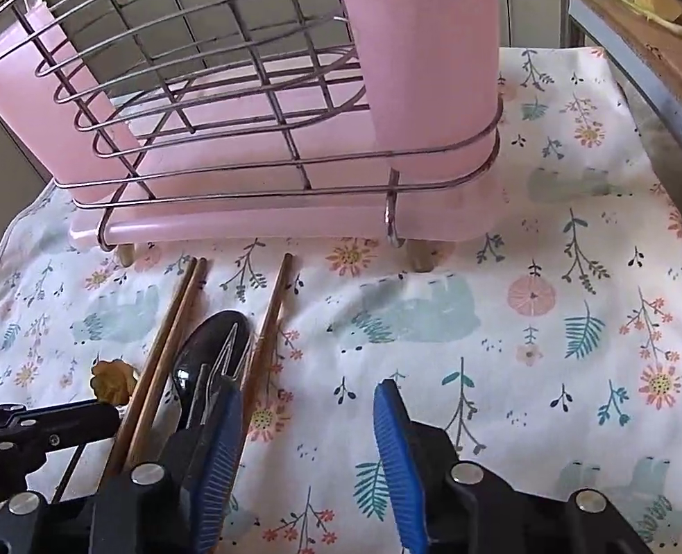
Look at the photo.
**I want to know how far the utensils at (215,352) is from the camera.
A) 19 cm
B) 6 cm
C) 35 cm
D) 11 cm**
A

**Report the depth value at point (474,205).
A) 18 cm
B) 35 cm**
A

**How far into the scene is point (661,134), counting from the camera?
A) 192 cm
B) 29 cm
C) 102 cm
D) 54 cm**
B

